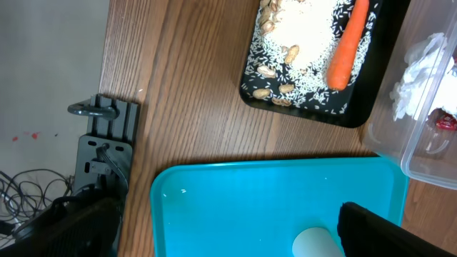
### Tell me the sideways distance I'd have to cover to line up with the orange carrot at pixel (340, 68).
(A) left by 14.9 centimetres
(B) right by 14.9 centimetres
B

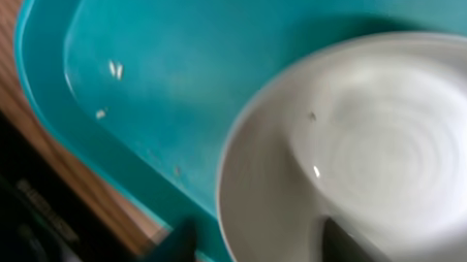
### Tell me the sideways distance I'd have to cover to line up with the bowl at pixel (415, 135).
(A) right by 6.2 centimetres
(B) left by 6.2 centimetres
A

